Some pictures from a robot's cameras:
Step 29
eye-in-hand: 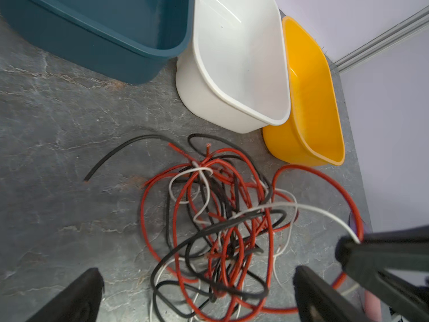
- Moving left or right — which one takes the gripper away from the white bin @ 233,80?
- left
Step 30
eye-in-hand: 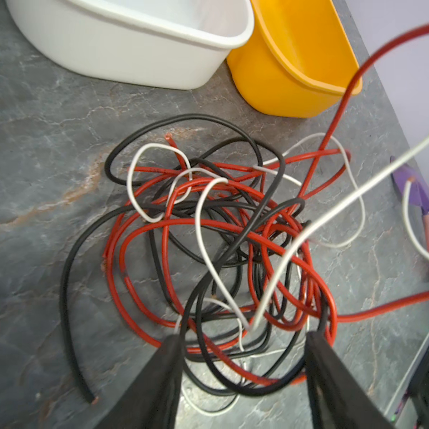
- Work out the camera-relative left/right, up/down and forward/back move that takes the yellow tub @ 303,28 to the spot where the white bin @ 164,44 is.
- 5.3 in left, 5.5 in down and 7.2 in back
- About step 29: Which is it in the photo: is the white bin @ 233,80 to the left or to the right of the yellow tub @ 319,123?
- left
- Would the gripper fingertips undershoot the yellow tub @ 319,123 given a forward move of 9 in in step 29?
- yes
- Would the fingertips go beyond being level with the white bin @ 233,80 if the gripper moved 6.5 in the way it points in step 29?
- no
